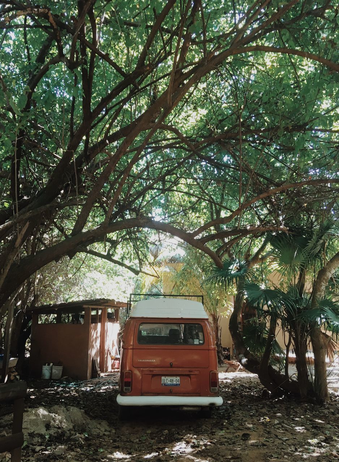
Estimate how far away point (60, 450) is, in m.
5.30
